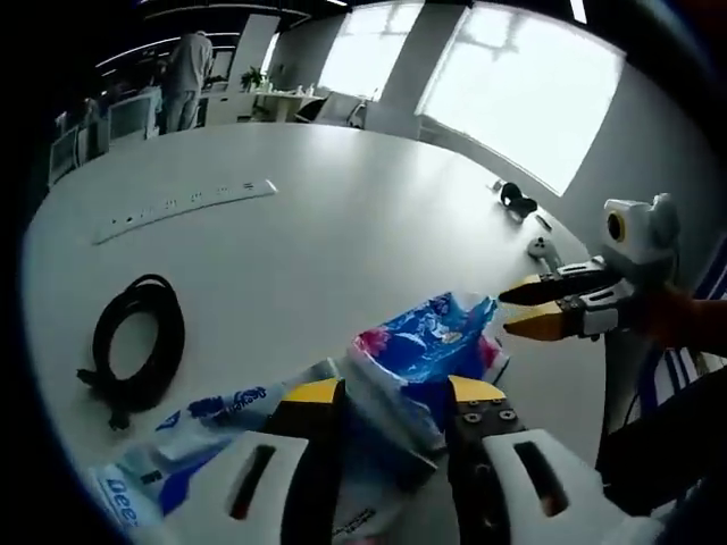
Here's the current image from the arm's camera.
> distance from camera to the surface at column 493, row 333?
The surface at column 493, row 333 sits about 25.0 cm away.
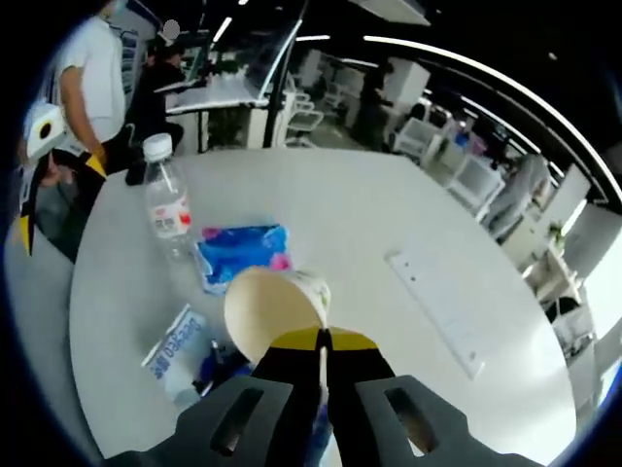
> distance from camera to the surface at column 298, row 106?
The surface at column 298, row 106 sits about 198.8 cm away.
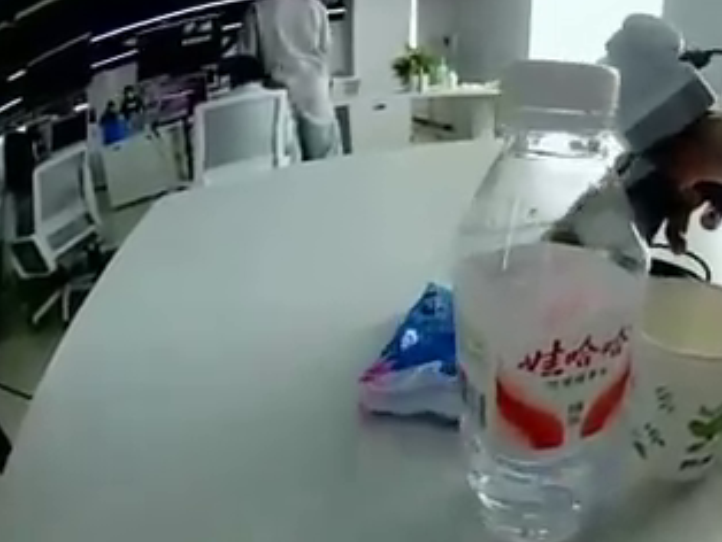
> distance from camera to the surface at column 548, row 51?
The surface at column 548, row 51 sits about 391.9 cm away.
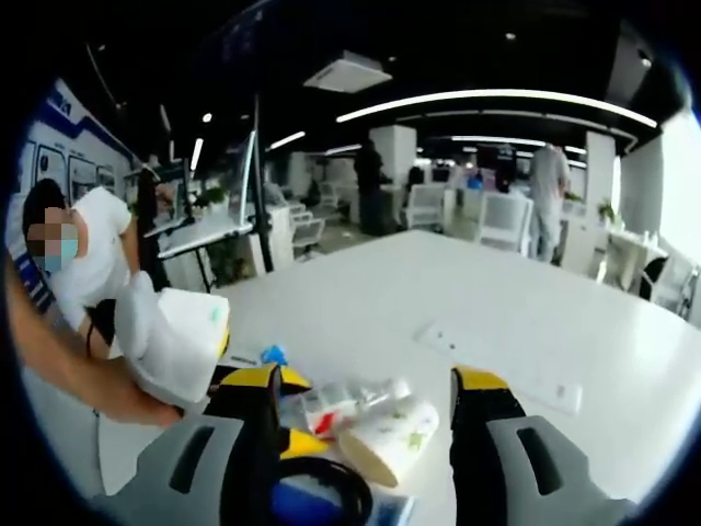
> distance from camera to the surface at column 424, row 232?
The surface at column 424, row 232 sits about 97.4 cm away.
